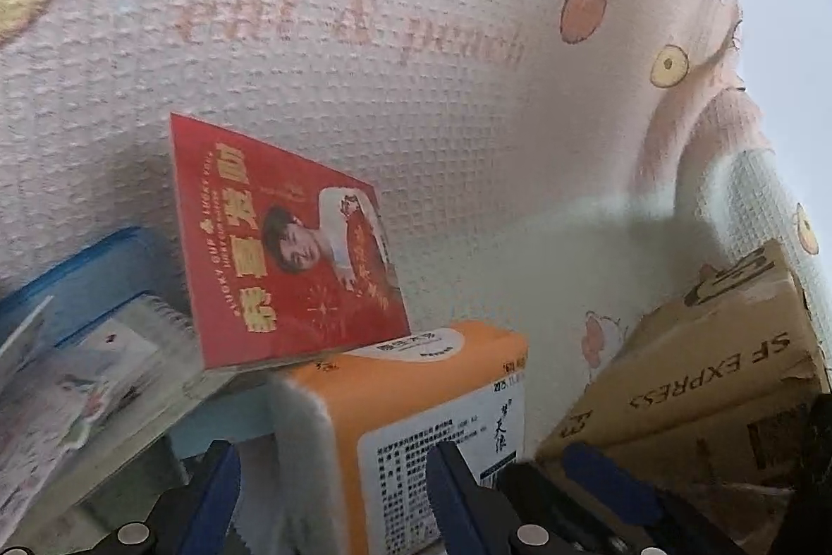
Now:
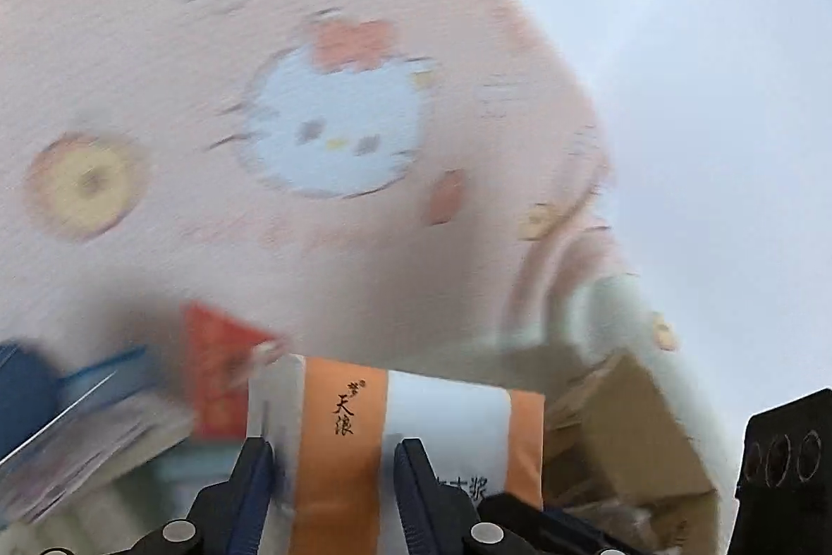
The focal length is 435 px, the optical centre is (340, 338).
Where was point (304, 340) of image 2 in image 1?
[401, 192]
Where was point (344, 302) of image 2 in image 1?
[458, 136]
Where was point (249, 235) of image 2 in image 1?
[310, 17]
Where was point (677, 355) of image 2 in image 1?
[818, 262]
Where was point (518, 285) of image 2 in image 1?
[647, 141]
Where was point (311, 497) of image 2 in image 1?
moved
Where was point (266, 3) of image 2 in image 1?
out of view
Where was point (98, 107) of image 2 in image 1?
out of view
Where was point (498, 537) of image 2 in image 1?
on the gripper
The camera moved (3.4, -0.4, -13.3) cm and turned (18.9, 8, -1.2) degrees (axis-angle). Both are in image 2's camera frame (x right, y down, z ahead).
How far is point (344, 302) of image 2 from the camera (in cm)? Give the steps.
Same point in image 1: (458, 136)
Lens distortion: too large to triangulate
Depth ≈ 41.1 cm
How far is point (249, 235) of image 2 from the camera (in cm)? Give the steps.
Same point in image 1: (310, 17)
Lens distortion: too large to triangulate
Depth ≈ 30.8 cm
